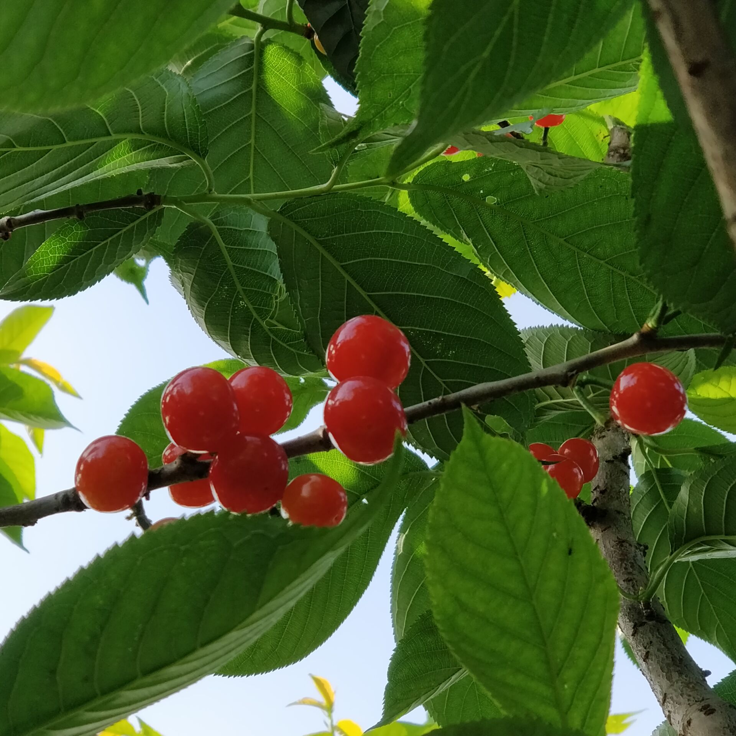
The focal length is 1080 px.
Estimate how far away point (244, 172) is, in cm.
31.5
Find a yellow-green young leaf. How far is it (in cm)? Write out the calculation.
Position in the image: (49, 375)
Endpoints: (21, 358), (81, 396)
Span in pixels = √((81 − 21)² + (396 − 358)²) = 71 px
Real span ≈ 3.4 cm
Distance = focal length × real span / span in pixels = 1080 × 3.4 / 71 = 51.7 cm
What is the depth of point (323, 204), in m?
0.276
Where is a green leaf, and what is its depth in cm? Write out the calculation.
Position in the image: (544, 238)
Endpoints: (420, 171), (654, 295)
Span in pixels = √((654 − 420)² + (295 − 171)²) = 265 px
Real span ≈ 7.0 cm
Distance = focal length × real span / span in pixels = 1080 × 7.0 / 265 = 28.5 cm
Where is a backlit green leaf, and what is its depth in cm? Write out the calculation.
Position in the image: (404, 298)
Endpoints: (287, 203), (528, 413)
Span in pixels = √((528 − 287)² + (413 − 203)²) = 320 px
Real span ≈ 8.2 cm
Distance = focal length × real span / span in pixels = 1080 × 8.2 / 320 = 27.7 cm
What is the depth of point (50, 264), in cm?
29.1
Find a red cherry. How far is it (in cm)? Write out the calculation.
Position in the image: (368, 351)
Endpoints: (327, 346), (411, 355)
Span in pixels = √((411 − 327)² + (355 − 346)²) = 84 px
Real span ≈ 1.9 cm
Distance = focal length × real span / span in pixels = 1080 × 1.9 / 84 = 24.4 cm
